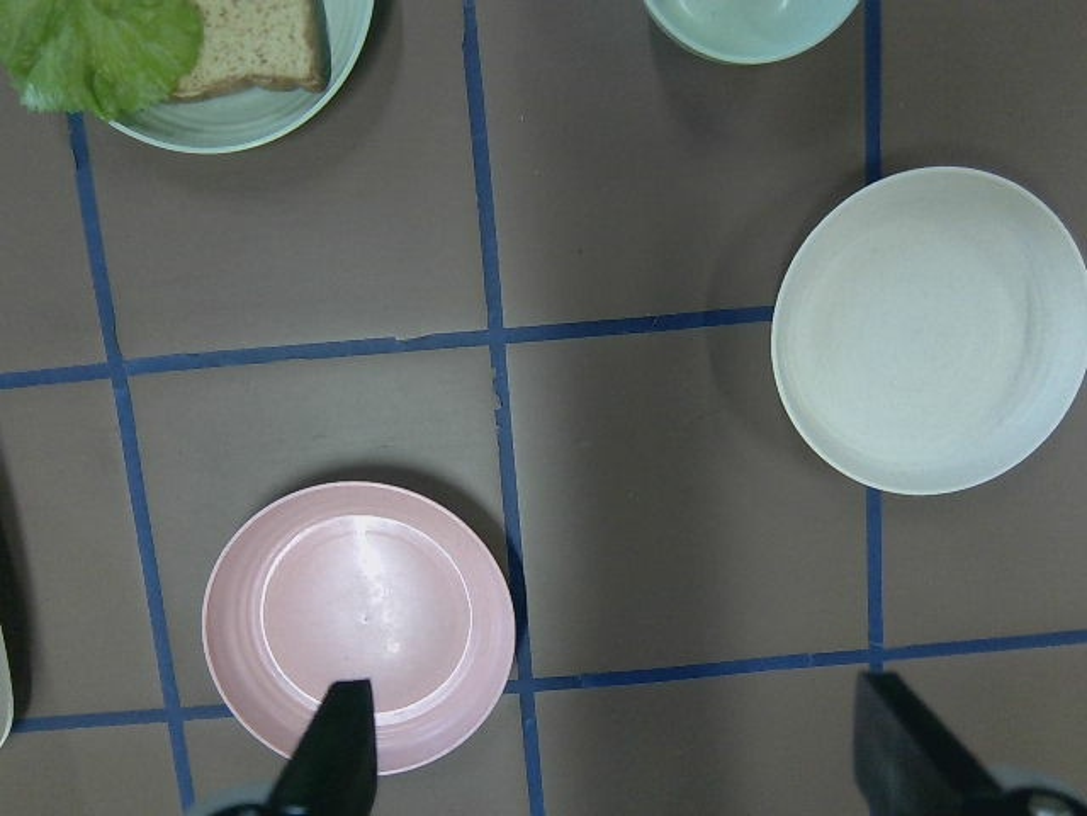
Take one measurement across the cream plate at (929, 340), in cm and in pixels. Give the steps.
Real size: about 20.2 cm
Edge pixels: (929, 169), (929, 493)
Size in the image = 493 - 169 = 324 px
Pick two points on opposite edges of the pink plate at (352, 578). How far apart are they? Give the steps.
Real size: about 20.6 cm
Edge pixels: (206, 598), (512, 651)
Size in the image = sqrt((512 - 206)^2 + (651 - 598)^2) = 311 px
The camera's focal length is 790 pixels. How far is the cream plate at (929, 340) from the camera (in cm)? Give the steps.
Distance = focal length * real size / size in the image = 790 * 20.2 / 324 = 49.3 cm
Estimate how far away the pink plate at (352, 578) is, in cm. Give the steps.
Distance = focal length * real size / size in the image = 790 * 20.6 / 311 = 52.3 cm
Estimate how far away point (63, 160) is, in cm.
48.0
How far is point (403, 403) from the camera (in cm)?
51.0
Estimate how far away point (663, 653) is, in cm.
54.2
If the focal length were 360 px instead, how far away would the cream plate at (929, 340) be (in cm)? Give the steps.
Distance = focal length * real size / size in the image = 360 * 20.2 / 324 = 22.4 cm
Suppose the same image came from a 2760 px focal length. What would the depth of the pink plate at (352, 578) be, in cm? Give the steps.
Distance = focal length * real size / size in the image = 2760 * 20.6 / 311 = 182.8 cm
